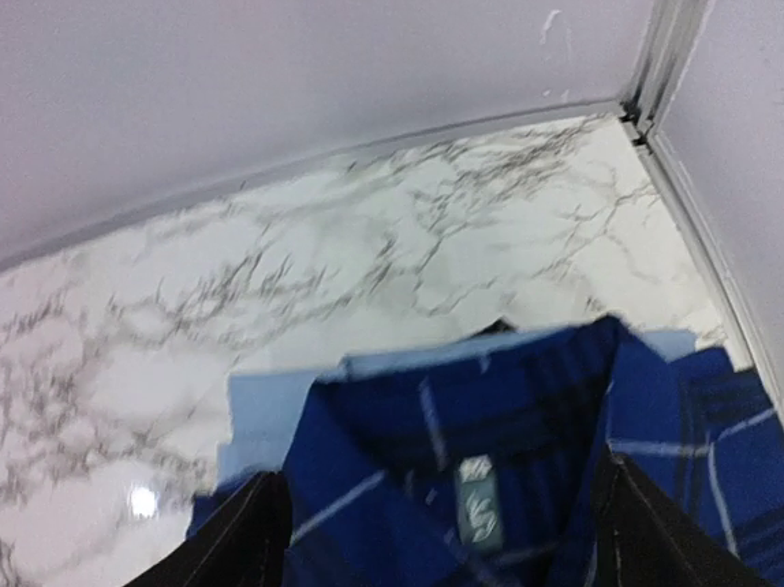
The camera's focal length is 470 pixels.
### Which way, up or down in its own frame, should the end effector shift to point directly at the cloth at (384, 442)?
down

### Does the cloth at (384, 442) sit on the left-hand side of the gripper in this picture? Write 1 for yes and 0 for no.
1

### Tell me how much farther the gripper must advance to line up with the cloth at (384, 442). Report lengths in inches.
2.6 in

